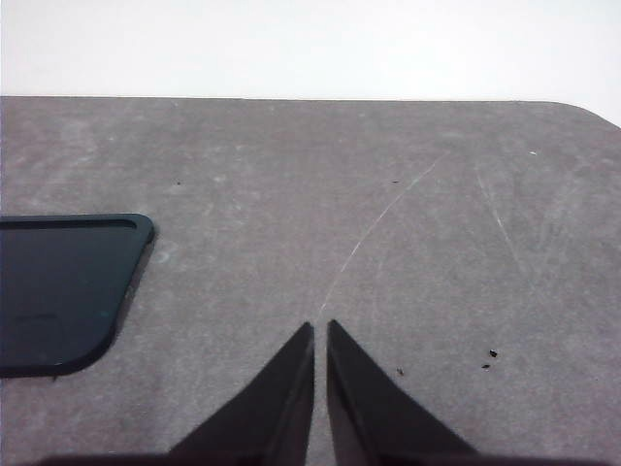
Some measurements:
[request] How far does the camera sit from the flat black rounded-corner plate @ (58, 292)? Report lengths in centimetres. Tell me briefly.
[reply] The flat black rounded-corner plate @ (58, 292) has a depth from the camera of 30.0cm.
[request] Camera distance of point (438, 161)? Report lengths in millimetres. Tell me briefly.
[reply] From the lens, point (438, 161) is about 516mm away.
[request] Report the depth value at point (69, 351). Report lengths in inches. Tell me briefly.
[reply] Seen from the camera, point (69, 351) lies at a depth of 10.0in.
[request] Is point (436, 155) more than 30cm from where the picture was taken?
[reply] Yes.
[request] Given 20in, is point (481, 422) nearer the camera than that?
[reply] Yes.
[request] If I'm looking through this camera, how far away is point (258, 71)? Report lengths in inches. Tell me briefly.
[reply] Point (258, 71) is at a depth of 26.2in.
